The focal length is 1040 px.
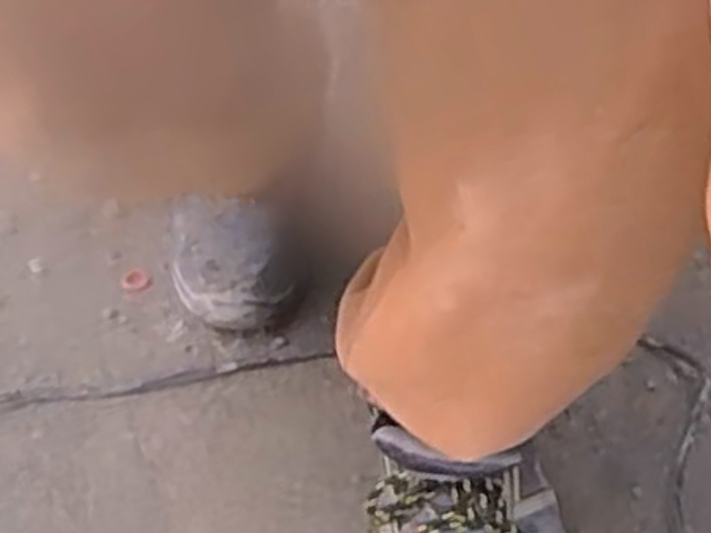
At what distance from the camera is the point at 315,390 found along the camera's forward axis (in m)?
0.737

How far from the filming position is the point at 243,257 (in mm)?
750

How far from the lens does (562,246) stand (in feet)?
1.236

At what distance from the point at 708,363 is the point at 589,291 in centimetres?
32.9

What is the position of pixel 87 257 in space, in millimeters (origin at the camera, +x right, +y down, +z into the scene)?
(-206, -4, 860)

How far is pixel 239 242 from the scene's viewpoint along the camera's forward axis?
755 millimetres

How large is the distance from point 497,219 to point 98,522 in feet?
1.405

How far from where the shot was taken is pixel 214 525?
676 millimetres

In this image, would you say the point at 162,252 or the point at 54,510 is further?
the point at 162,252

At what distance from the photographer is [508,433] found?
49.6 cm

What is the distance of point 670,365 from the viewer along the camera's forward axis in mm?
707

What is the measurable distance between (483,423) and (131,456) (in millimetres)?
327

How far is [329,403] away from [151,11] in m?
0.357

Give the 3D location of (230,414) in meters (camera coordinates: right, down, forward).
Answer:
(-0.085, 0.105, 0.738)

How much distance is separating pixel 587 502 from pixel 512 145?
0.366m

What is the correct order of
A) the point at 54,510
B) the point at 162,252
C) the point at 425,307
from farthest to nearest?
the point at 162,252, the point at 54,510, the point at 425,307

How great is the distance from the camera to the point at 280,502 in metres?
0.679

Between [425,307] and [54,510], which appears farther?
[54,510]

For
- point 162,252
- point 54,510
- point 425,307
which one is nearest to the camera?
point 425,307

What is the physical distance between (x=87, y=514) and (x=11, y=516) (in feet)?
0.169

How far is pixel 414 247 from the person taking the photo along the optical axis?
1.379 feet

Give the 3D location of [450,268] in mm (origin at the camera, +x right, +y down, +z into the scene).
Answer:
(38, 1, 403)
